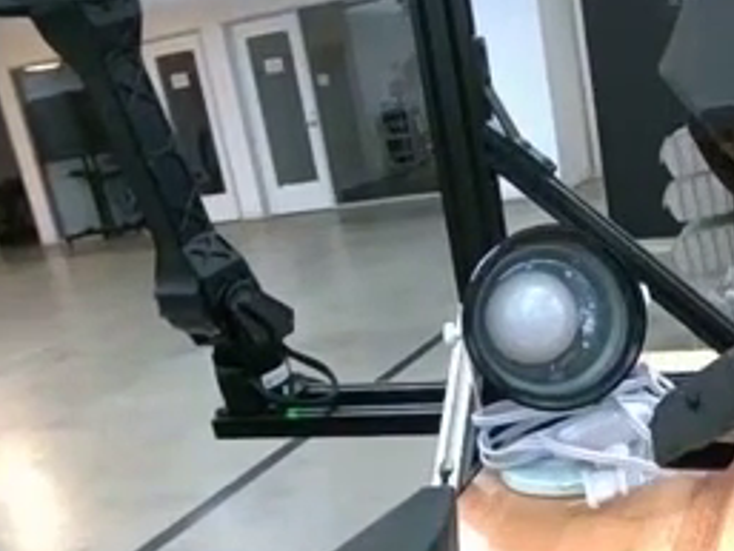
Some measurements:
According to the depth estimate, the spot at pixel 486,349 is 0.6 m from the camera.
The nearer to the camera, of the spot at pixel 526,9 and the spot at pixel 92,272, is the spot at pixel 526,9.
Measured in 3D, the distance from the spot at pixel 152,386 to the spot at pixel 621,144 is 2.6 m.
